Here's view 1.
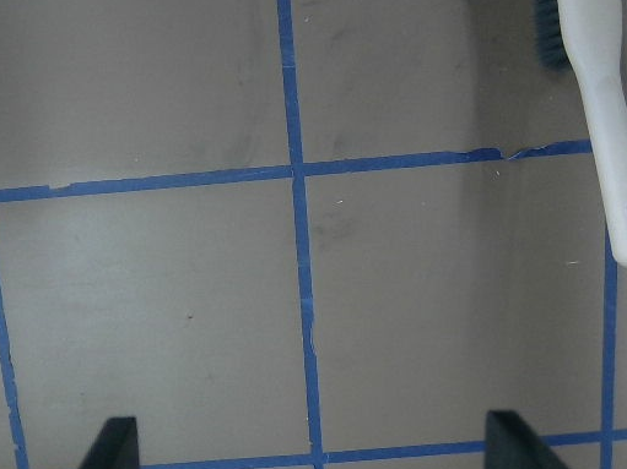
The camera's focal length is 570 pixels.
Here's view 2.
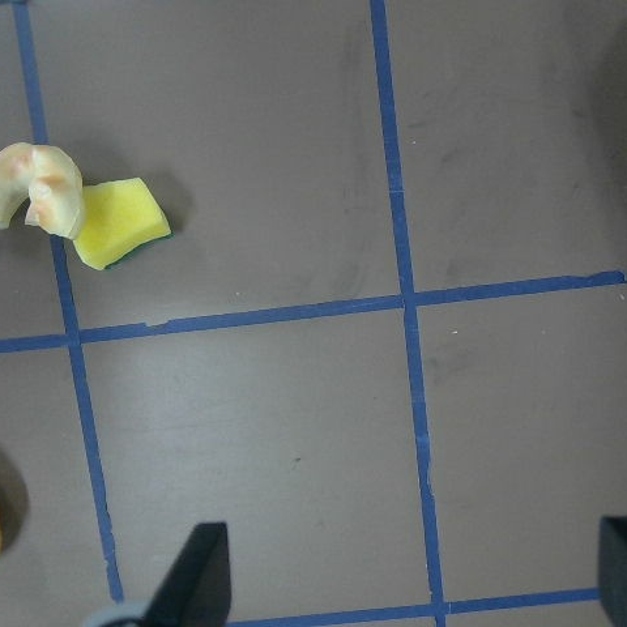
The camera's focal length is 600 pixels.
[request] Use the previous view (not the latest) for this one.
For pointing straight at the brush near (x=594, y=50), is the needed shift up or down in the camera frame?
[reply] up
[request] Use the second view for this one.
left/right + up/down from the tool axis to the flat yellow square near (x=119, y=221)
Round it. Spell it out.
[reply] left by eighteen centimetres / up by ten centimetres
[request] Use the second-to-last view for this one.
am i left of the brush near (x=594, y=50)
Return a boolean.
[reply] true
